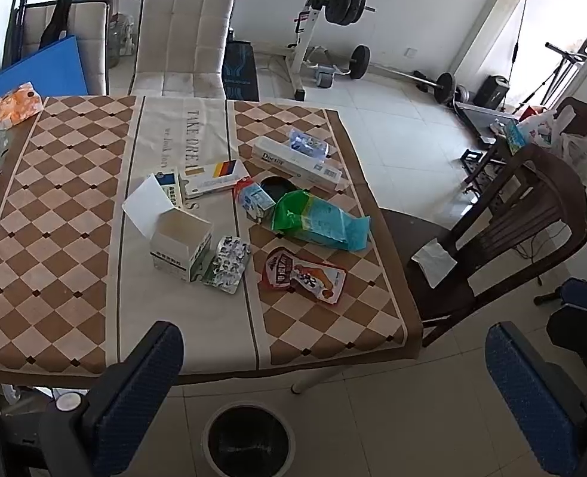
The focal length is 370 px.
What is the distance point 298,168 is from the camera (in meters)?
0.833

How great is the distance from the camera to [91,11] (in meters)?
1.021

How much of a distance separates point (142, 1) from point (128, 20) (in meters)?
1.108

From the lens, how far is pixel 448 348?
4.691 ft

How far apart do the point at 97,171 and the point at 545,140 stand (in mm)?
2162

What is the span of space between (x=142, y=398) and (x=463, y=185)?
2.385 metres

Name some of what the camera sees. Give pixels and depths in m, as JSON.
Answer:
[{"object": "table", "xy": [49, 241], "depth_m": 0.594}, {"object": "bin", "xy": [249, 444], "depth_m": 0.995}]

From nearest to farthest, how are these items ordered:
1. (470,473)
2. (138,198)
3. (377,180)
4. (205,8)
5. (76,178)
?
(138,198), (76,178), (470,473), (205,8), (377,180)

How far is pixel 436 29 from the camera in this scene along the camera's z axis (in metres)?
2.564

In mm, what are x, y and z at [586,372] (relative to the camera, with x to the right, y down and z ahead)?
(1596, 794, 1474)

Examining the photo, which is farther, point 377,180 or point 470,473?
point 377,180

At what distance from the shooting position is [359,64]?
2574 mm

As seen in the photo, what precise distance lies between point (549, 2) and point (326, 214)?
337.1cm

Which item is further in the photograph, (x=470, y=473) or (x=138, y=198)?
(x=470, y=473)

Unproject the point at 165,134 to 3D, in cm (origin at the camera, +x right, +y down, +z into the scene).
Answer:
(-31.7, -24.8, 83.8)

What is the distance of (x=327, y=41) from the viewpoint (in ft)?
8.412

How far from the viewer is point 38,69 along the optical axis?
923 mm

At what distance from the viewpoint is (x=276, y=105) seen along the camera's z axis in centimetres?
101.1
